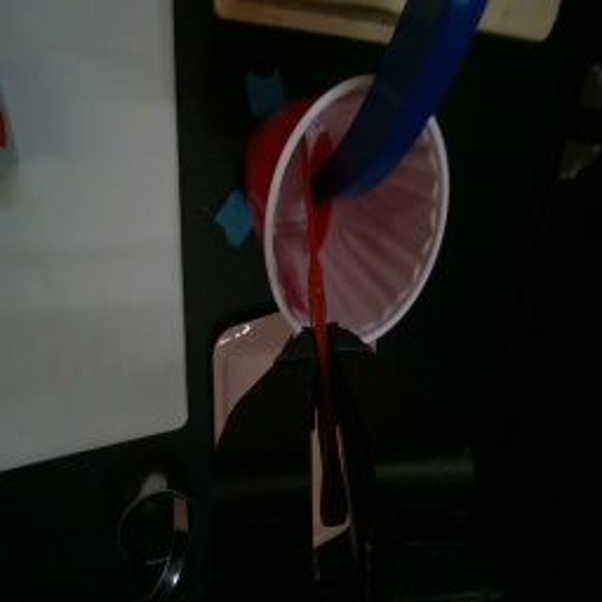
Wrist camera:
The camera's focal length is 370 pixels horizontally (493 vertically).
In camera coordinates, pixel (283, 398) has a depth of 3.5 inches.
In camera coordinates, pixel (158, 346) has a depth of 11.0 inches.
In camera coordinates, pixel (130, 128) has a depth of 9.0 inches.
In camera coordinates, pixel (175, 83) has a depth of 9.1 inches.
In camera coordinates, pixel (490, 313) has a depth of 17.3 inches.
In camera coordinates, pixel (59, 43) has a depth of 8.0 inches.
